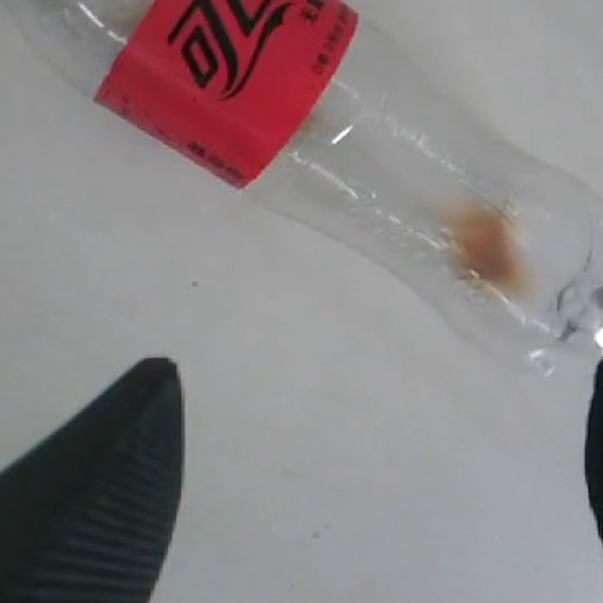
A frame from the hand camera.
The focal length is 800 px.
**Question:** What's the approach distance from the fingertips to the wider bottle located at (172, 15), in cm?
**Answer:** 9.1 centimetres

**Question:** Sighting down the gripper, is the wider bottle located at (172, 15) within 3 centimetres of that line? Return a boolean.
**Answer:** false

